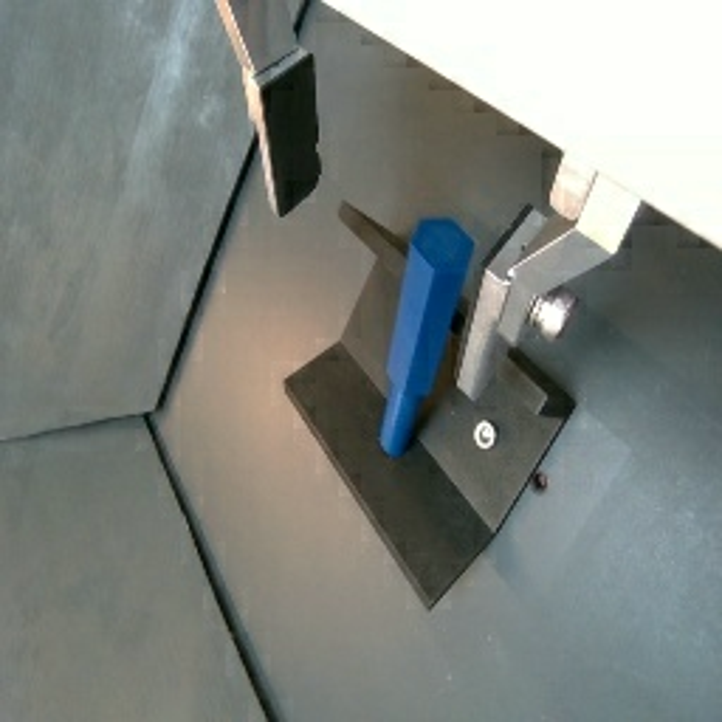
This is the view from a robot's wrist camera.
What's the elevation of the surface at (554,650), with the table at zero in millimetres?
Around 0 mm

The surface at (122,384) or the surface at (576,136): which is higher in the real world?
The surface at (576,136)

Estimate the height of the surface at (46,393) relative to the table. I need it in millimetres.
Around 69 mm

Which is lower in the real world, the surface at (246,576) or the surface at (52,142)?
The surface at (246,576)

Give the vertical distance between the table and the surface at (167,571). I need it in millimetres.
Around 23 mm

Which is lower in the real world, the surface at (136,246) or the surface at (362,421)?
The surface at (362,421)

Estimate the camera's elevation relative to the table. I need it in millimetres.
Around 211 mm

